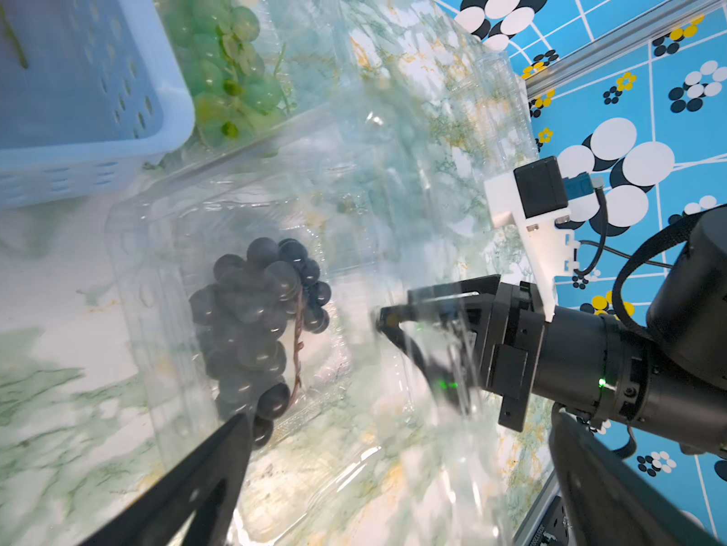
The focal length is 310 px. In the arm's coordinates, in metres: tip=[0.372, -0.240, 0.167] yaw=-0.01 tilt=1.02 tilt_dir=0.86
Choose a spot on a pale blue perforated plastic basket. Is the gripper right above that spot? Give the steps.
Pale blue perforated plastic basket: at (57, 129)
Where the gripper would land: (226, 382)
Error right in the image ≈ -0.095 m
Error up in the image ≈ 0.123 m
Image right, in the arm's axes = (cos(yaw), sin(yaw)) = (cos(-0.01), sin(-0.01)) = (1.000, -0.010)
Image up, in the arm's axes = (-sin(yaw), cos(yaw)) = (0.010, 1.000)
Move = error right · image right + error up · image up = -0.095 · (1.000, -0.010) + 0.123 · (0.010, 1.000) = (-0.094, 0.124) m
New position = tip + move = (0.372, -0.240) + (-0.094, 0.124) = (0.278, -0.116) m
Length of the move = √((-0.094)² + 0.124²) = 0.156 m
Lined up (within 0.02 m)? 0.156 ≥ 0.02, so no
